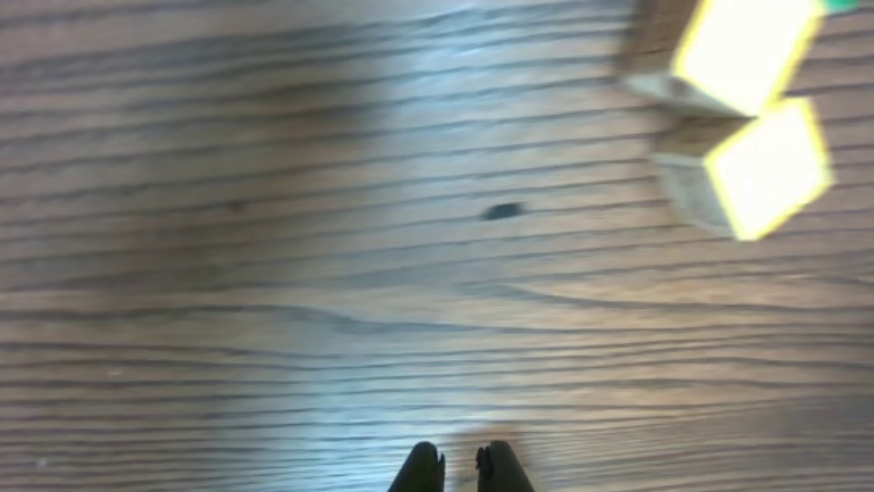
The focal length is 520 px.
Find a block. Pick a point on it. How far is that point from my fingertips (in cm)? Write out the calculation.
Where the fingertips would meet: at (449, 469), depth ≈ 9.5 cm
Block: at (743, 167), depth ≈ 13.9 cm
Ahead = object depth - fingertip depth = 13.9 - 9.5 = 4.4 cm
Right of the fingertips ≈ 7.9 cm
Down from the fingertips ≈ -6.6 cm
Straight-line distance = √(ahead² + right² + down²) = √(4.4² + 7.9² + (-6.6)²) = 11.2 cm
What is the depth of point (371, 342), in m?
0.166
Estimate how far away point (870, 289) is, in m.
0.199
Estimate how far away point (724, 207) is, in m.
0.143
